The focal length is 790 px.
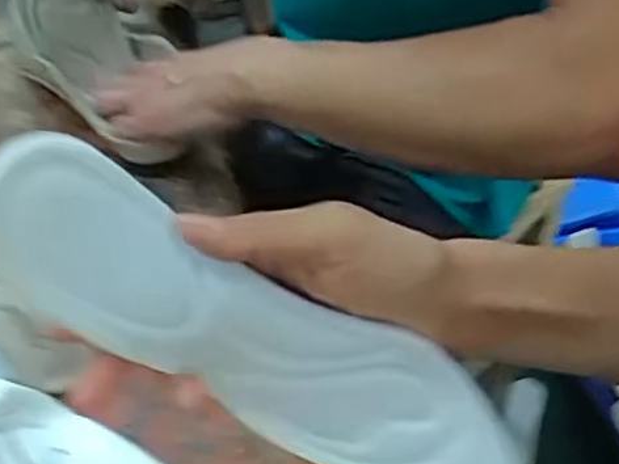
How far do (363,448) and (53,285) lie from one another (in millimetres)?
156

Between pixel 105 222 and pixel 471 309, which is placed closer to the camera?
pixel 105 222

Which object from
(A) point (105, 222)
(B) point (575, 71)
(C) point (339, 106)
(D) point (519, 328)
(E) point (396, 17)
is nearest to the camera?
(A) point (105, 222)

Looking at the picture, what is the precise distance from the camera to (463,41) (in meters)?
0.423

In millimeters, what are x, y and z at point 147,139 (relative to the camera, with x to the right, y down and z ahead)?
(-116, -66, 567)

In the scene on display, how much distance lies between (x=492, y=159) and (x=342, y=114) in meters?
0.094

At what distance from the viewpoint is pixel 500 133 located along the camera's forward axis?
1.347 feet

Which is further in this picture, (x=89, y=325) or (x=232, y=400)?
(x=232, y=400)

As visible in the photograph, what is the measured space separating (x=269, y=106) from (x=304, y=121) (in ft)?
0.095

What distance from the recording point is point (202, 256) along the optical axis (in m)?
0.278

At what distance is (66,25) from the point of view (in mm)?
645

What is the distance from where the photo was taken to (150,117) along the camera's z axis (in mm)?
562

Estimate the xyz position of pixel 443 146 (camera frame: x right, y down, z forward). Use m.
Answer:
(0.073, -0.047, 0.435)

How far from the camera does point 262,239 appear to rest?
275mm

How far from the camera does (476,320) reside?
1.045ft

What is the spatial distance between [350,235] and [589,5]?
199 millimetres

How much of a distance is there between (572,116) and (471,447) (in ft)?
0.555

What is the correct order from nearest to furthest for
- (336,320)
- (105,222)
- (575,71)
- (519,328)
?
(105,222) < (336,320) < (519,328) < (575,71)

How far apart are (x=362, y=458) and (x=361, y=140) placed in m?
0.204

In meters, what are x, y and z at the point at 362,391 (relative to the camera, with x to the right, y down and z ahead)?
(0.022, 0.066, 0.322)

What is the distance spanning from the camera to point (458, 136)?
1.383 feet

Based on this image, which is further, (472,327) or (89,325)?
(472,327)

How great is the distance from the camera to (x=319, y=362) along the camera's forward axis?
1.015ft
